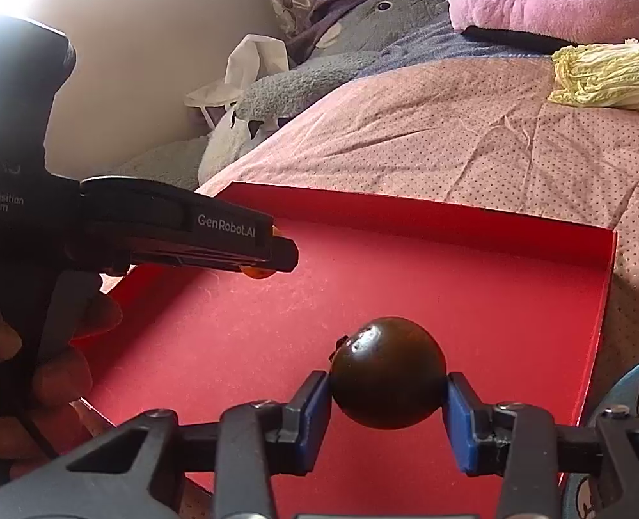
- line length the surface at (345,374) to the dark brown tomato seen at (389,373): 1.3 centimeters
- range to the dark brown tomato seen at (389,373): 12.7 centimeters
- the surface at (345,374) camera range: 13.2 centimeters
- depth order the surface at (554,393) vs the surface at (422,54) - farther: the surface at (422,54)
